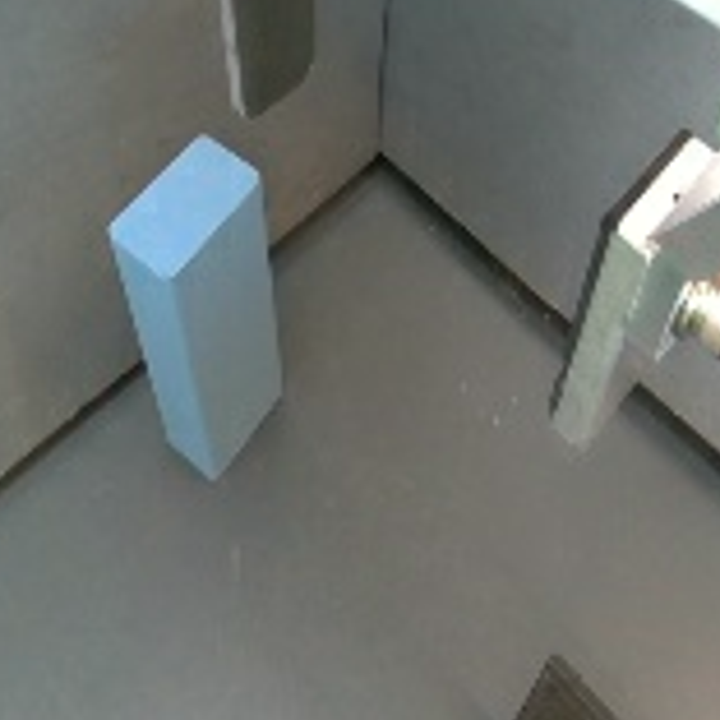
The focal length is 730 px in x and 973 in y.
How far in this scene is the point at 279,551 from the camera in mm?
306

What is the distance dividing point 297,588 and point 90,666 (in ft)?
0.277

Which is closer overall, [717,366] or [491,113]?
[717,366]

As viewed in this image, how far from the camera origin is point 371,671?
11.12 inches

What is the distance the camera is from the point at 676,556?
30.5cm

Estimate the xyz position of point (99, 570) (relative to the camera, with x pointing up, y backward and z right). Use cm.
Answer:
(-6.6, -30.3, -10.9)

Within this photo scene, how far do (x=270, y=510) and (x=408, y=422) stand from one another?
0.071m

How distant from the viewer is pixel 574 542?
1.009 feet

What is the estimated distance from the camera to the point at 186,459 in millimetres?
328

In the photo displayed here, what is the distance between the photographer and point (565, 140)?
355 millimetres

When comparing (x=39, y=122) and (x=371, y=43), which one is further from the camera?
(x=371, y=43)

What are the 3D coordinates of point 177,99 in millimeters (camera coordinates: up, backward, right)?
(94, -349, -88)

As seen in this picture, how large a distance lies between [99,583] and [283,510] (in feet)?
0.261

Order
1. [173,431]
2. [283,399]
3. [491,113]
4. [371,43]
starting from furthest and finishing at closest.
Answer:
[371,43], [491,113], [283,399], [173,431]

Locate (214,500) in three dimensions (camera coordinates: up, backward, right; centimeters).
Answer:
(-4.6, -31.8, -6.4)

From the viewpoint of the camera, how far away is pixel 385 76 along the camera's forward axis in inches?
16.18

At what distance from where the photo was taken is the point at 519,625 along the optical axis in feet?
0.954

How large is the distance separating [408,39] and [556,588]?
237 millimetres

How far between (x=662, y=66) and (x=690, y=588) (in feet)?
0.580

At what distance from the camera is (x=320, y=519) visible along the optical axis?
12.32 inches

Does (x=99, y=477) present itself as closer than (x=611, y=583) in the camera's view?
No

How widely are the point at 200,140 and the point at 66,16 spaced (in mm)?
100

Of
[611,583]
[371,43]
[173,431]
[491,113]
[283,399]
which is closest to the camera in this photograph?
[611,583]
